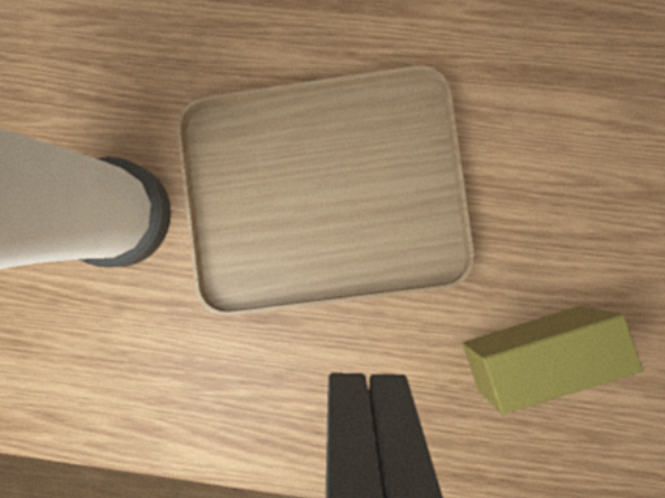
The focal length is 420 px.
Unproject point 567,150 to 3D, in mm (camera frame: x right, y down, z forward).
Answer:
(190, -79, 338)

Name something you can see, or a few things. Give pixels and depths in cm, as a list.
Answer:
- tray (325, 192): 34.4 cm
- block (552, 357): 27.8 cm

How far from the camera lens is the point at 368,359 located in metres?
0.341

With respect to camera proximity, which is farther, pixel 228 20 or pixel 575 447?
pixel 228 20

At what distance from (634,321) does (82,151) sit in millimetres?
474

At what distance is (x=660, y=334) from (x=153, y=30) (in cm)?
48.5

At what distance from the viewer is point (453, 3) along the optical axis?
1.136ft

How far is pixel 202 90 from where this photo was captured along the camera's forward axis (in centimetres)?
35.5

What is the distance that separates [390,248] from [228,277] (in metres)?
0.135

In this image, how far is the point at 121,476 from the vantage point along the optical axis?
1210mm

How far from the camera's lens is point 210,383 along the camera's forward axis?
347 millimetres

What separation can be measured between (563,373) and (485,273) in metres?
0.092

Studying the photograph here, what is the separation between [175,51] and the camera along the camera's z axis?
0.357m

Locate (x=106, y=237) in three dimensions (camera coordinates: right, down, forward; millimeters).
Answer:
(-153, -7, 284)

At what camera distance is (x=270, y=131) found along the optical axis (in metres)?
0.348

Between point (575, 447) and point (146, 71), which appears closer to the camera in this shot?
point (575, 447)

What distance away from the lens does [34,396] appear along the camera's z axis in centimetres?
35.4
